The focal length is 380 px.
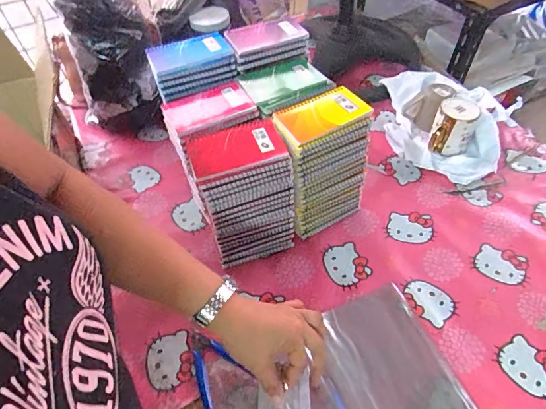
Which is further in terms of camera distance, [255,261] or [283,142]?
[255,261]

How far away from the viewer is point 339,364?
56.4 centimetres

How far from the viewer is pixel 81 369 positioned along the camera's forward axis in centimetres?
23.5

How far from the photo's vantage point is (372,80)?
3.274ft

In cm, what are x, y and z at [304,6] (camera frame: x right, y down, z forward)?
(10.4, -65.8, 127.4)

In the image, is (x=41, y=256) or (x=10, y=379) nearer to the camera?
(x=10, y=379)

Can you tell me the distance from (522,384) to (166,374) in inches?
19.87

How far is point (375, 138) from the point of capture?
848mm

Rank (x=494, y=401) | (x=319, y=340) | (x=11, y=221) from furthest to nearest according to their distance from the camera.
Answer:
(x=494, y=401) > (x=319, y=340) > (x=11, y=221)

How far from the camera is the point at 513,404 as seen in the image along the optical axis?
0.508 metres

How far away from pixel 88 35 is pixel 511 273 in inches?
34.49

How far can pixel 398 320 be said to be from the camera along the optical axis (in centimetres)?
59.3

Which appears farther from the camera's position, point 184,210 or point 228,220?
point 184,210

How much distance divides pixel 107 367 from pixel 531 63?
1.278 m

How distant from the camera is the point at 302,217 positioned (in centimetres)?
66.9

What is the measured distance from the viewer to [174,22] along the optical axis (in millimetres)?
931

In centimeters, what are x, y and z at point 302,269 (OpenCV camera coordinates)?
(5.2, 11.2, 66.4)

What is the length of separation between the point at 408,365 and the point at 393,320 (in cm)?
6.8

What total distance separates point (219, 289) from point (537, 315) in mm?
500

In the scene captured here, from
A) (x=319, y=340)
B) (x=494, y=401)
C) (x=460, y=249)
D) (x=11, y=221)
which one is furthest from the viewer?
(x=460, y=249)

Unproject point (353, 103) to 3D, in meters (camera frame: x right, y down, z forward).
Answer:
(0.125, -0.155, 0.589)

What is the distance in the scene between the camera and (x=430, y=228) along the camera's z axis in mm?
694

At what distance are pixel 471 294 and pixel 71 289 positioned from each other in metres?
0.586
